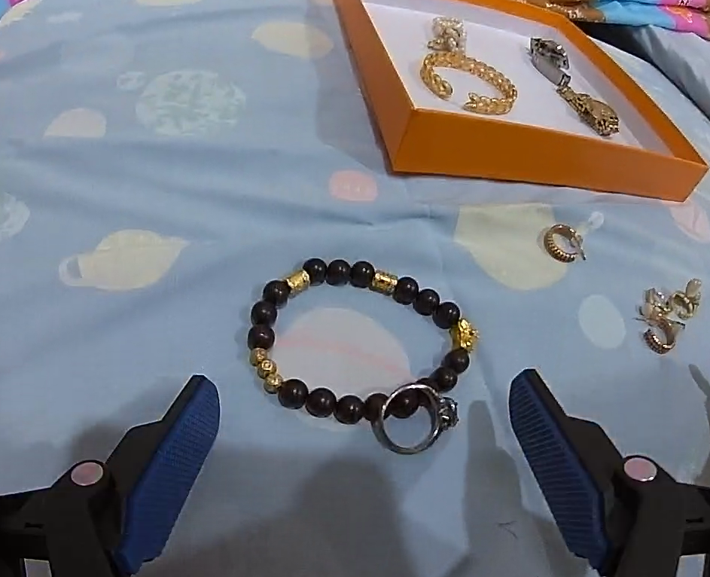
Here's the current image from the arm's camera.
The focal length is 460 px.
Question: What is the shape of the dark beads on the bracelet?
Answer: The dark beads are round.

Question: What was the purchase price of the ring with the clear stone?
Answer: Cannot tell from the photo.

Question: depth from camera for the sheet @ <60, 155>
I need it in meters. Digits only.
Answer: 0.157

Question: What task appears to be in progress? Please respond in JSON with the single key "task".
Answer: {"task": "picking up jewellery, possibly to place it in a box"}

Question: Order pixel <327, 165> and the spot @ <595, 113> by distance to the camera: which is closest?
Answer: pixel <327, 165>

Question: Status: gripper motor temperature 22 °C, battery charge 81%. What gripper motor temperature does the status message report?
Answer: The reported gripper motor temperature is 22 °C.

